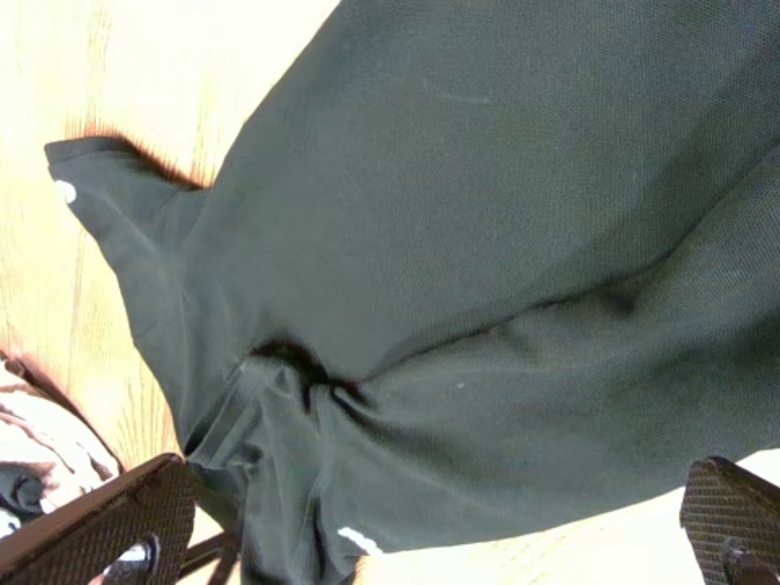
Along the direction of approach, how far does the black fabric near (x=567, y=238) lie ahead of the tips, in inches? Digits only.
5.2
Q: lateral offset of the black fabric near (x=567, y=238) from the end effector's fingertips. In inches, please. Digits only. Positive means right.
2.0
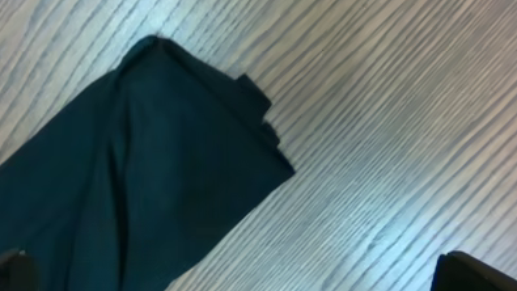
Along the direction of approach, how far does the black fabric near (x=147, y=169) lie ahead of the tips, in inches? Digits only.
7.0
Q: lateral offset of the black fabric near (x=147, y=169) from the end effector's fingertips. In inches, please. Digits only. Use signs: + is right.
-2.4
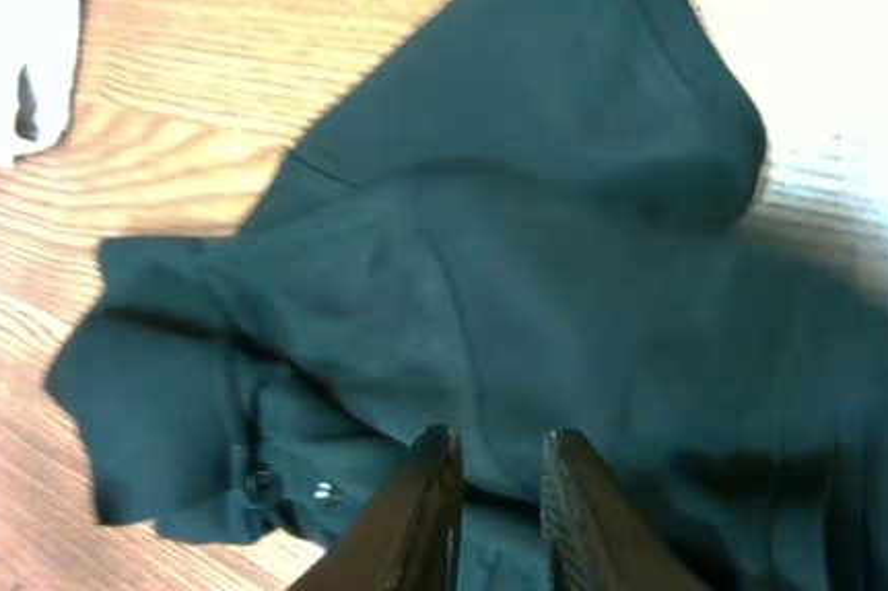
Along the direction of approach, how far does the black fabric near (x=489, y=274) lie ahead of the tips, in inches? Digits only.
5.3
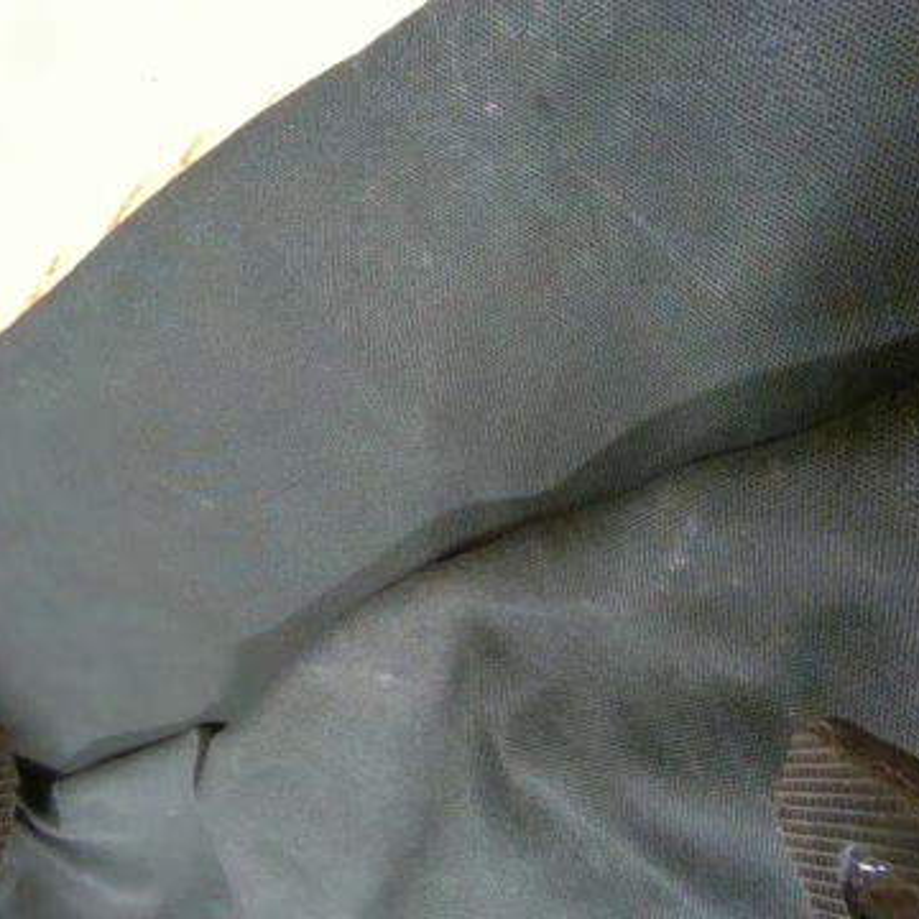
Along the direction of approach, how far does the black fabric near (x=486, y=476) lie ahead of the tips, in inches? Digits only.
3.6
